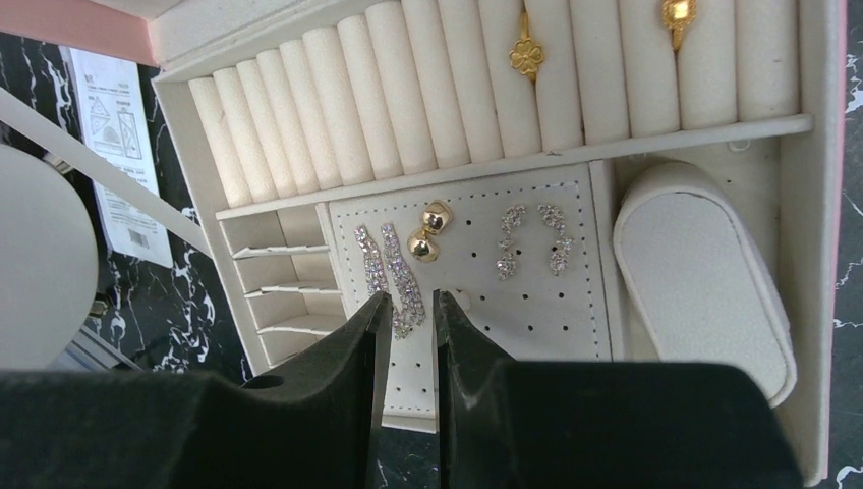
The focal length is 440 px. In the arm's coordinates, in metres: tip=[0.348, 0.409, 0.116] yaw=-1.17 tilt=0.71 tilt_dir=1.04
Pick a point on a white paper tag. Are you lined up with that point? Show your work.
White paper tag: pixel (115, 134)
Going straight down, the gripper lands at: (436, 280)
Gap right in the picture ≈ -0.300 m
Gap up in the picture ≈ 0.042 m
Picture right, in the arm's axes = (cos(yaw), sin(yaw)) = (cos(-1.17), sin(-1.17)) = (0.390, -0.921)
Picture up, in the arm's axes = (-sin(yaw), cos(yaw)) = (0.921, 0.390)
Move = gap right × picture right + gap up × picture up = -0.300 × (0.390, -0.921) + 0.042 × (0.921, 0.390) = (-0.078, 0.293) m
Goal = tip + move = (0.348, 0.409) + (-0.078, 0.293) = (0.270, 0.702) m
Distance to move = √((-0.078)² + 0.293²) = 0.303 m
Lined up (within 0.02 m)? 0.303 ≥ 0.02, so no
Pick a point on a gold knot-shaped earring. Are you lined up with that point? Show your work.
Gold knot-shaped earring: pixel (436, 219)
Going straight down, the gripper lands at: (436, 280)
Gap right in the picture ≈ 0.001 m
Gap up in the picture ≈ 0.023 m
Picture right, in the arm's axes = (cos(yaw), sin(yaw)) = (cos(-1.17), sin(-1.17)) = (0.390, -0.921)
Picture up, in the arm's axes = (-sin(yaw), cos(yaw)) = (0.921, 0.390)
Move = gap right × picture right + gap up × picture up = 0.001 × (0.390, -0.921) + 0.023 × (0.921, 0.390) = (0.022, 0.008) m
Goal = tip + move = (0.348, 0.409) + (0.022, 0.008) = (0.370, 0.417) m
Distance to move = √(0.022² + 0.008²) = 0.023 m
Lined up (within 0.02 m)? 0.023 ≥ 0.02, so no
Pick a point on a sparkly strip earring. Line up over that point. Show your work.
Sparkly strip earring: pixel (511, 221)
Going straight down, the gripper lands at: (436, 280)
Gap right in the picture ≈ 0.028 m
Gap up in the picture ≈ 0.026 m
Picture right, in the arm's axes = (cos(yaw), sin(yaw)) = (cos(-1.17), sin(-1.17)) = (0.390, -0.921)
Picture up, in the arm's axes = (-sin(yaw), cos(yaw)) = (0.921, 0.390)
Move = gap right × picture right + gap up × picture up = 0.028 × (0.390, -0.921) + 0.026 × (0.921, 0.390) = (0.035, -0.016) m
Goal = tip + move = (0.348, 0.409) + (0.035, -0.016) = (0.383, 0.393) m
Distance to move = √(0.035² + (-0.016)²) = 0.038 m
Lined up before moving (within 0.02 m)? 0.038 ≥ 0.02, so no
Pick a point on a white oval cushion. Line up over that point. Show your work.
White oval cushion: pixel (696, 275)
Going straight down, the gripper lands at: (436, 280)
Gap right in the picture ≈ 0.083 m
Gap up in the picture ≈ 0.019 m
Picture right, in the arm's axes = (cos(yaw), sin(yaw)) = (cos(-1.17), sin(-1.17)) = (0.390, -0.921)
Picture up, in the arm's axes = (-sin(yaw), cos(yaw)) = (0.921, 0.390)
Move = gap right × picture right + gap up × picture up = 0.083 × (0.390, -0.921) + 0.019 × (0.921, 0.390) = (0.050, -0.069) m
Goal = tip + move = (0.348, 0.409) + (0.050, -0.069) = (0.398, 0.340) m
Distance to move = √(0.050² + (-0.069)²) = 0.085 m
Lined up before moving (within 0.02 m)? 0.085 ≥ 0.02, so no
